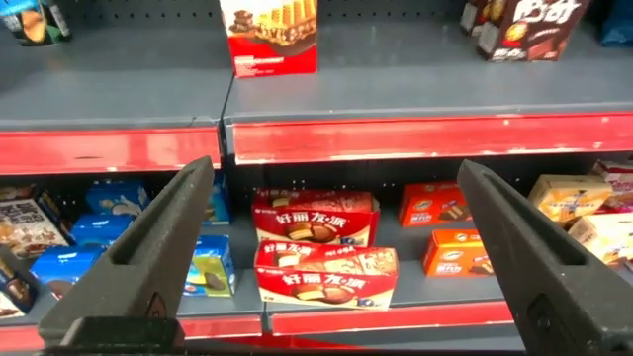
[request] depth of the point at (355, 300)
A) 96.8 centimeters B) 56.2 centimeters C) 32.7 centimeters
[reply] B
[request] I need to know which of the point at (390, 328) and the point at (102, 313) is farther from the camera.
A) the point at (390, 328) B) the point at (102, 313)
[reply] A
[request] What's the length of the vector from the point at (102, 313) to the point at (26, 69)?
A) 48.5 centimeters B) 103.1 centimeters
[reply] A
